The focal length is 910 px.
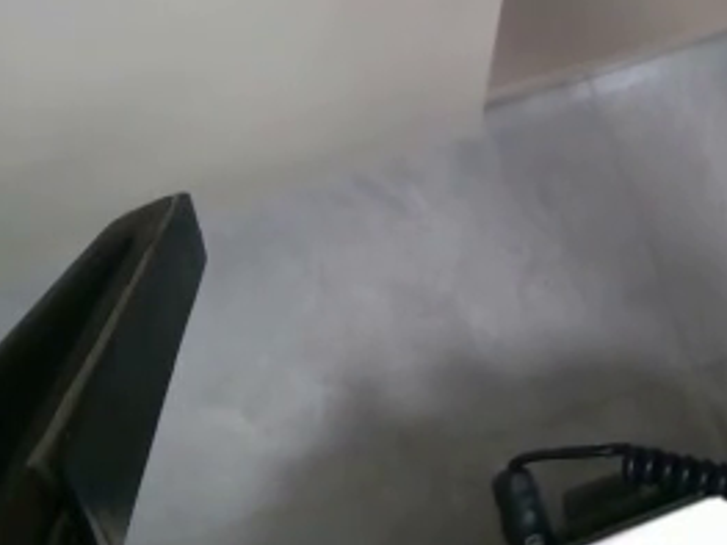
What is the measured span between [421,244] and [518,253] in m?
0.07

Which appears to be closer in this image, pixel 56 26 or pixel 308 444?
pixel 56 26

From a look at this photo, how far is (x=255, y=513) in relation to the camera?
2.228 feet

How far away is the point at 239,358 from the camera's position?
0.69 m

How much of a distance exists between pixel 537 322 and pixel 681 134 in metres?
0.19

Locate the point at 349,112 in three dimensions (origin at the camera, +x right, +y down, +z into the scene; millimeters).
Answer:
(-7, -93, 523)

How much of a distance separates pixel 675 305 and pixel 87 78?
1.566 ft

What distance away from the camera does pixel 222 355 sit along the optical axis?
69.2 cm

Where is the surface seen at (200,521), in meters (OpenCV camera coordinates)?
(-0.117, 0.181, 0.679)

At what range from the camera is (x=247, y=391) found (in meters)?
0.69

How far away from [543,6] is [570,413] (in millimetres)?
300

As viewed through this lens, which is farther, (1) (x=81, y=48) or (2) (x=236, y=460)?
(2) (x=236, y=460)

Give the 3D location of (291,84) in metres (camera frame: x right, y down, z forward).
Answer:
(-0.035, -0.094, 0.458)

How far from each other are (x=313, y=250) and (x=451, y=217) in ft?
0.36

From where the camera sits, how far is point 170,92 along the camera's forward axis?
42.5 centimetres

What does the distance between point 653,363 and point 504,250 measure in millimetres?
145

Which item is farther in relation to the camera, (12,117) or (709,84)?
(709,84)

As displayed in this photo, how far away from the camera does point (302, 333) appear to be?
0.69 metres

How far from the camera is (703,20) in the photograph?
1.963 feet

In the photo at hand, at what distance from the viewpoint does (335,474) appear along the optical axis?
2.234ft

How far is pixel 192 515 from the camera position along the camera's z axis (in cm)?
68.0
